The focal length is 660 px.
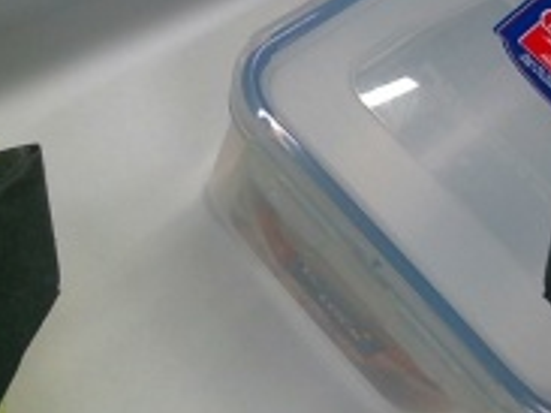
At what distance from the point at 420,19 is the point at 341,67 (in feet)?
0.106

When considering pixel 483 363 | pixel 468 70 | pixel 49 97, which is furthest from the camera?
pixel 49 97

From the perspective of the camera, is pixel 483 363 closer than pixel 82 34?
Yes

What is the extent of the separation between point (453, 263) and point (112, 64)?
14.1cm

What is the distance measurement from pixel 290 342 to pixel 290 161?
74mm

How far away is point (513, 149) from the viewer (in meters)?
0.174

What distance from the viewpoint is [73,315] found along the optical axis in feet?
0.626

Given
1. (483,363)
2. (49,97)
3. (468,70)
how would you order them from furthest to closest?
(49,97)
(468,70)
(483,363)

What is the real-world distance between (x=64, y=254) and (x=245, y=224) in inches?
2.30

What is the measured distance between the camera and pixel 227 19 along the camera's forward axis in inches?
10.01

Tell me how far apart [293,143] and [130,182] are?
77 mm

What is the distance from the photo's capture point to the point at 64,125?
21.6cm

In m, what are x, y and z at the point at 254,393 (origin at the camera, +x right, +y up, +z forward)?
(-0.006, -0.056, 0.197)

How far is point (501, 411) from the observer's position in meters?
0.150

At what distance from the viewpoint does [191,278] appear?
20.7 cm

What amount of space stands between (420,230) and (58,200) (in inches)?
4.47

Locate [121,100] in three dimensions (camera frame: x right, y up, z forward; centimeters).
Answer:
(-5.4, 3.7, 22.6)

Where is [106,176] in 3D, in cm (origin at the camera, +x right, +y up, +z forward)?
(-5.5, 1.0, 21.3)

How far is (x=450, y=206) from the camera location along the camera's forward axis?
0.161 m

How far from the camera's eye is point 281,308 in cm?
21.1

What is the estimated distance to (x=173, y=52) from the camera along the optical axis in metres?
0.241

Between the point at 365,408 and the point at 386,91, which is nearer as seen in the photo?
the point at 386,91

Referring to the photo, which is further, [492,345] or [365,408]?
[365,408]
